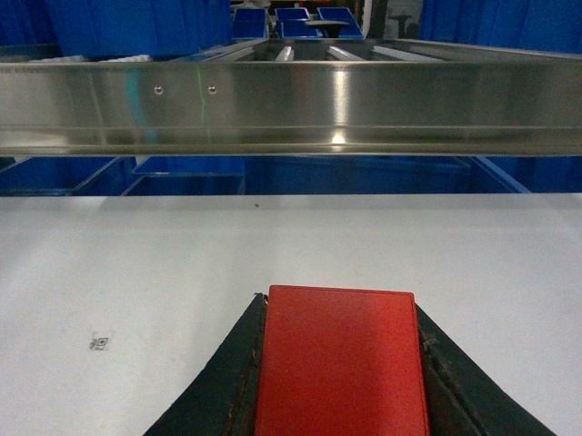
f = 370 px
How far off is the magnetic block at <338, 364> from whoever took this picture? Use a full sentence.
The range from the camera to the magnetic block at <338, 364> is 75 mm.
Range to pixel <145, 262>? Use a full sentence.
The distance from the camera to pixel <145, 262> is 395 mm.
Say how far the magnetic block at <338, 364> is from the white tabletop at <137, 263>. Use a full sentence.
The actual distance between the magnetic block at <338, 364> and the white tabletop at <137, 263> is close to 368 mm.
Along the viewing direction, how far away is the white tabletop at <137, 263>? Use a full sentence.
From the viewpoint of this photo, the white tabletop at <137, 263> is 395 mm away.
Find which of pixel <456, 223> and pixel <375, 365> lies farther from the camera. Use a full sentence.
Of pixel <456, 223> and pixel <375, 365>, the one farther from the camera is pixel <456, 223>.
camera-to-pixel <513, 332> minus camera-to-pixel <75, 399>? Use a full sentence.
Relative to the camera, pixel <513, 332> is deeper than pixel <75, 399> by 46 mm.
